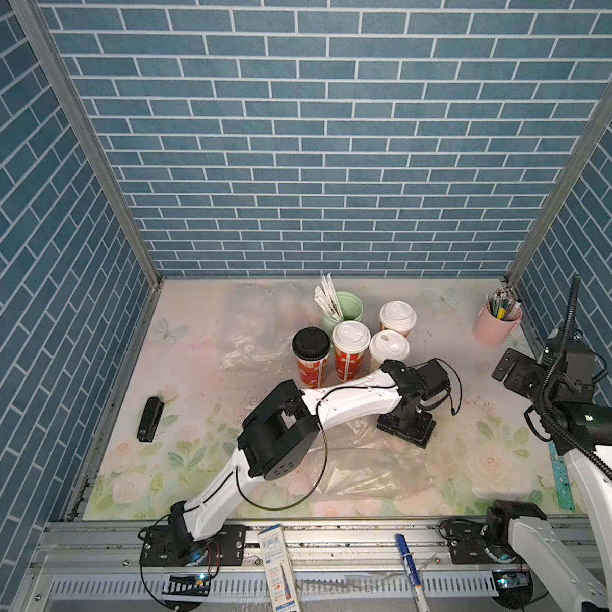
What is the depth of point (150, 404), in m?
0.918
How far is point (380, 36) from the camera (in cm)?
75.1
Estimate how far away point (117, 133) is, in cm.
90.2
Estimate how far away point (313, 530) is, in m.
0.784
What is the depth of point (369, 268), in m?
1.251
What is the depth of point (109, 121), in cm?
88.0
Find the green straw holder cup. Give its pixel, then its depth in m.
(351, 304), 1.005 m
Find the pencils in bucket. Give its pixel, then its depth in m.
(505, 304), 0.965 m
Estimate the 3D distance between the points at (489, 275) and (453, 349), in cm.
37.5
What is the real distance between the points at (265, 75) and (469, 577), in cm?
110.2
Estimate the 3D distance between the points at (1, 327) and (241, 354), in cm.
50.6
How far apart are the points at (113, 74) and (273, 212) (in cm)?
46.7
